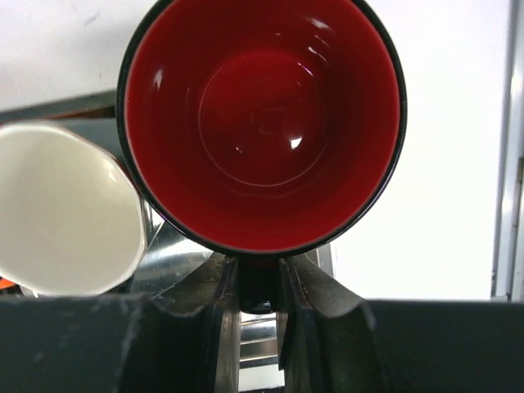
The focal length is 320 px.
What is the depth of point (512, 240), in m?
0.274
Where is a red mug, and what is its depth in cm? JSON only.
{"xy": [260, 110], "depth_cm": 13.5}
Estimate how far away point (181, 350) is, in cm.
4.6
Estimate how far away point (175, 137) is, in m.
0.120
